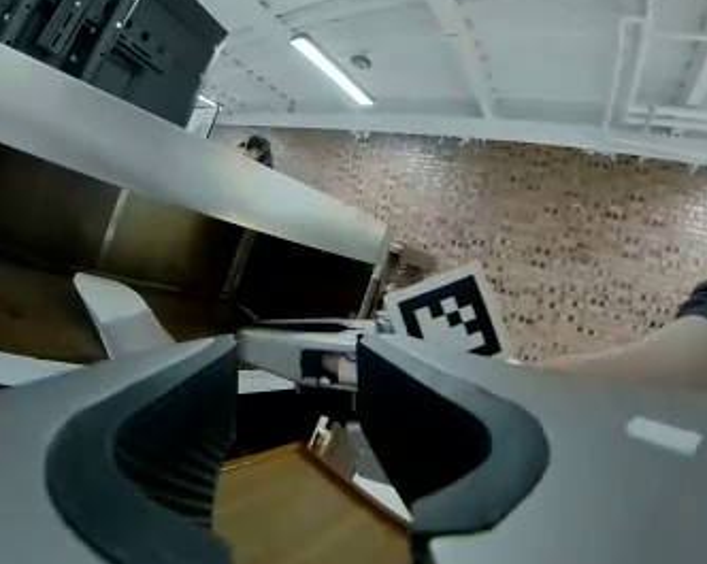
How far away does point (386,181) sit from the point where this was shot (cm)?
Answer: The depth is 369.7 centimeters.
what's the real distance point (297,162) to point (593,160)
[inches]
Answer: They're about 145.1 inches apart.
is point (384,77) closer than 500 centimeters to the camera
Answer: yes
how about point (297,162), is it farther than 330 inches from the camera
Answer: no
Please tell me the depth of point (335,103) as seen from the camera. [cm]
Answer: The depth is 414.2 centimeters.
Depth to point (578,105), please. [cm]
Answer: About 259.0 centimeters.
